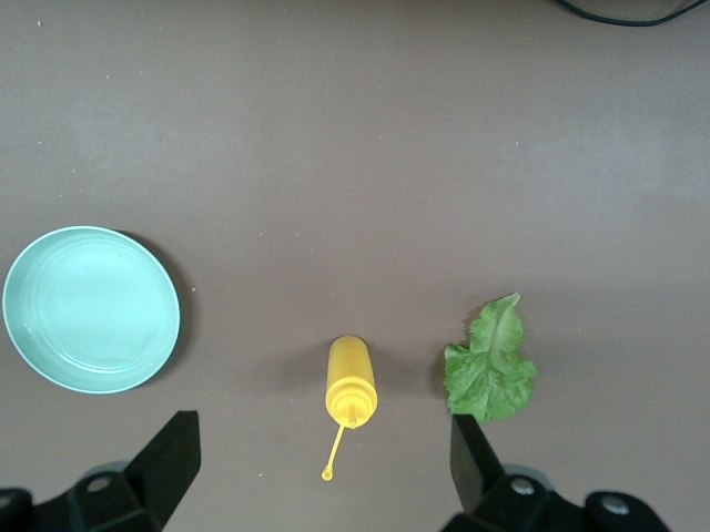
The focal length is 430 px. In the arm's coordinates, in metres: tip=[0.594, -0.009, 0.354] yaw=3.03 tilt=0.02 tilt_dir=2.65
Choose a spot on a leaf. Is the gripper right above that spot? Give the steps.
Leaf: at (489, 377)
Spot straight below the gripper: (339, 280)
Gap right in the image ≈ 0.184 m
Gap up in the image ≈ -0.124 m
Image right, in the arm's axes = (cos(yaw), sin(yaw)) = (cos(3.03), sin(3.03)) = (-0.994, 0.111)
Image up, in the arm's axes = (-sin(yaw), cos(yaw)) = (-0.111, -0.994)
Move = gap right * image right + gap up * image up = 0.184 * (-0.994, 0.111) + (-0.124) * (-0.111, -0.994) = (-0.169, 0.144) m
New position = tip + move = (0.594, -0.009) + (-0.169, 0.144) = (0.425, 0.135) m
Length of the move = sqrt((-0.169)^2 + 0.144^2) = 0.222 m
Lined up (within 0.02 m)? 0.222 >= 0.02, so no
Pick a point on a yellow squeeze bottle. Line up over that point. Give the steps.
Yellow squeeze bottle: at (351, 396)
Spot straight below the gripper: (339, 280)
Gap right in the image ≈ 0.010 m
Gap up in the image ≈ -0.082 m
Image right, in the arm's axes = (cos(yaw), sin(yaw)) = (cos(3.03), sin(3.03)) = (-0.994, 0.111)
Image up, in the arm's axes = (-sin(yaw), cos(yaw)) = (-0.111, -0.994)
Move = gap right * image right + gap up * image up = 0.010 * (-0.994, 0.111) + (-0.082) * (-0.111, -0.994) = (-0.001, 0.083) m
New position = tip + move = (0.594, -0.009) + (-0.001, 0.083) = (0.593, 0.074) m
Length of the move = sqrt((-0.001)^2 + 0.083^2) = 0.083 m
Lined up before the move (within 0.02 m)? 0.083 >= 0.02, so no
